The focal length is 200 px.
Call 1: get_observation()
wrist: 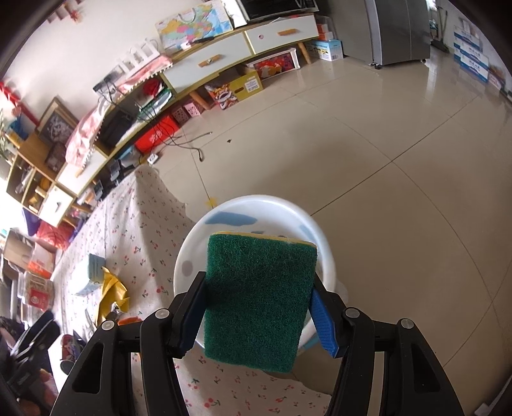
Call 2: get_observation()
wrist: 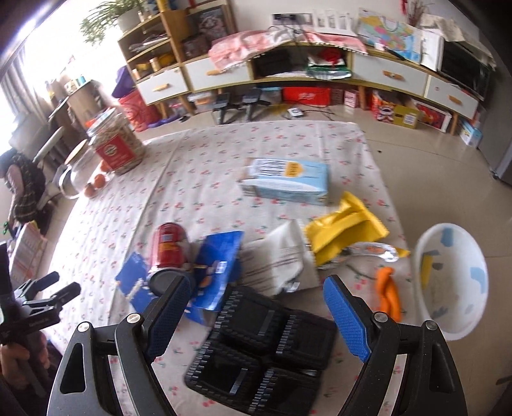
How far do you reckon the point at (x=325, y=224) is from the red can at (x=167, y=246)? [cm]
18.0 centimetres
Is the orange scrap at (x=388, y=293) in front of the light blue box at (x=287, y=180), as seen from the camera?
yes
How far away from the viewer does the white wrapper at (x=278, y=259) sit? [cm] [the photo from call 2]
19.7 centimetres
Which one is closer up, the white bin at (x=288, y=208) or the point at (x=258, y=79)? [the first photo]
the white bin at (x=288, y=208)
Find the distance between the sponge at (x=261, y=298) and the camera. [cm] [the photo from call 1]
10.0 centimetres
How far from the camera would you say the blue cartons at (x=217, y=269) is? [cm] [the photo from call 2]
19.0 centimetres
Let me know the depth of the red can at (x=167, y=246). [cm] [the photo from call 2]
19.4 centimetres
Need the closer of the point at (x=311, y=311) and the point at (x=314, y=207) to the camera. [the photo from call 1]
the point at (x=311, y=311)
